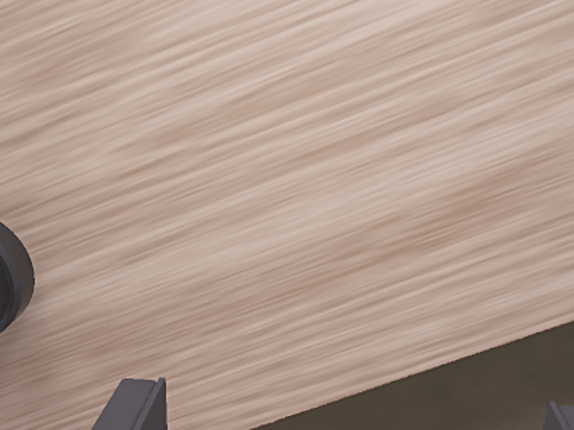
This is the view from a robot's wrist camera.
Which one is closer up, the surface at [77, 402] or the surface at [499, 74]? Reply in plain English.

Closer: the surface at [499, 74]

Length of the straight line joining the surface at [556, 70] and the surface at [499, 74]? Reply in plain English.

Just about 1.4 inches.

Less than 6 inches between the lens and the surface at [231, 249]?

No.

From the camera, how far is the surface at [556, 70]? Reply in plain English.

I'd estimate 13.1 inches.

